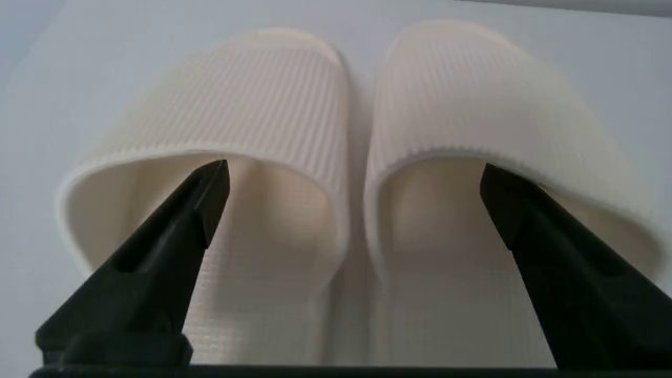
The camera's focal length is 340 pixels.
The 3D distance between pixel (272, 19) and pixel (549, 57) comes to 6.9 in.
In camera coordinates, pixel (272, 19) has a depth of 8.4 in.
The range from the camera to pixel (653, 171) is 8.1 in.
